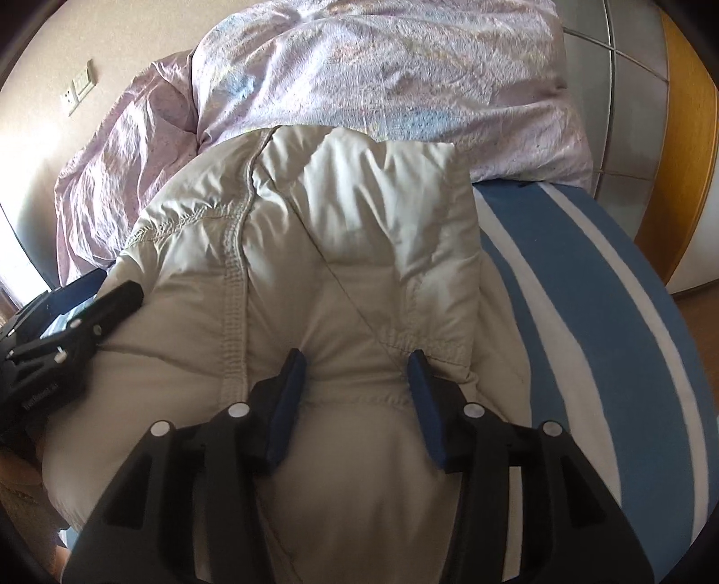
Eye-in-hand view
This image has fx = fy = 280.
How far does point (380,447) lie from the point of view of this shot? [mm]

Roughly 95 mm from the viewpoint.

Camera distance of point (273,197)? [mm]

Somewhere near 132 mm.

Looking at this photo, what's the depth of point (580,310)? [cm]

About 17.3 cm.

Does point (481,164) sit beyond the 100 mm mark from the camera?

Yes.

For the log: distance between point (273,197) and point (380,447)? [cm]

About 12.6 cm, straight-line.

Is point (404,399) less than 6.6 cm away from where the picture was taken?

No.

